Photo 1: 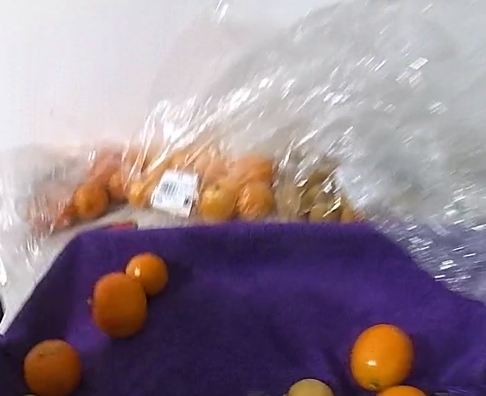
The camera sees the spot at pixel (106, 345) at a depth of 10.6 inches.
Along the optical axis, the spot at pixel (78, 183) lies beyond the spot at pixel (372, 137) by 5.7 inches.
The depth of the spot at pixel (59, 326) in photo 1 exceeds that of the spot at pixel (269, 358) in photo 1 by 2.7 inches.
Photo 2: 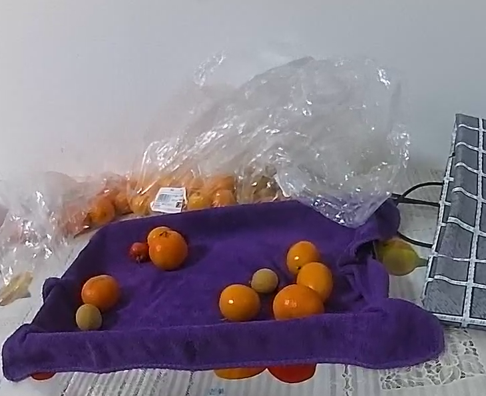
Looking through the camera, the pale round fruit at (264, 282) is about 14.3 inches away.
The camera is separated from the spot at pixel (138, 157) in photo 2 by 25.4 inches.
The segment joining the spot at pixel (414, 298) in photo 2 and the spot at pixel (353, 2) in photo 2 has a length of 16.3 inches.
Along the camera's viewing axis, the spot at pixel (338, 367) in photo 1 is 8.1 inches out.
